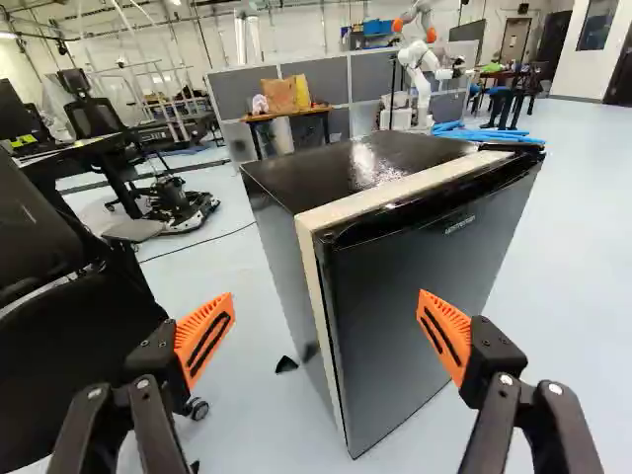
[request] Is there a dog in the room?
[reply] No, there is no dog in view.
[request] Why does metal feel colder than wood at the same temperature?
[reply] Metal conducts heat away from your skin faster than wood does.
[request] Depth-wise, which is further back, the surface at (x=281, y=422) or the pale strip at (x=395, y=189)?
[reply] surface at (x=281, y=422)
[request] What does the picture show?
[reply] A black mini fridge stands on a pale floor in a lab-like room, with orange-tipped gripper fingers in front of it and a white robot arm in the background.
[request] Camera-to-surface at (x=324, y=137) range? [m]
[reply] 2.97
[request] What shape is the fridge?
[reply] A rectangular box.
